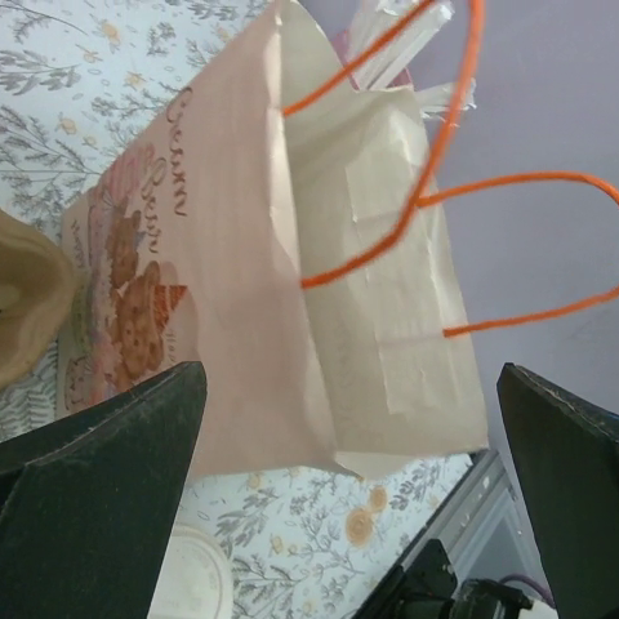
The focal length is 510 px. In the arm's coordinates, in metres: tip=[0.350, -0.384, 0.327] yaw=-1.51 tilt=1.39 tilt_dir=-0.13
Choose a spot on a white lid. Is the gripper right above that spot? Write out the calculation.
White lid: pixel (194, 589)
Spot straight below the gripper: (31, 466)
Offset right in the picture ~ 0.068 m
Offset up in the picture ~ -0.070 m
Picture right, in the arm's axes = (cos(yaw), sin(yaw)) = (cos(-1.51), sin(-1.51)) = (0.061, -0.998)
Picture up, in the arm's axes = (-sin(yaw), cos(yaw)) = (0.998, 0.061)
Move = offset right * picture right + offset up * picture up = 0.068 * (0.061, -0.998) + (-0.070) * (0.998, 0.061) = (-0.066, -0.072) m
Goal = tip + move = (0.350, -0.384) + (-0.066, -0.072) = (0.284, -0.456) m
Distance to move = sqrt((-0.066)**2 + (-0.072)**2) = 0.098 m
Lined up (within 0.02 m)? 0.098 >= 0.02, so no
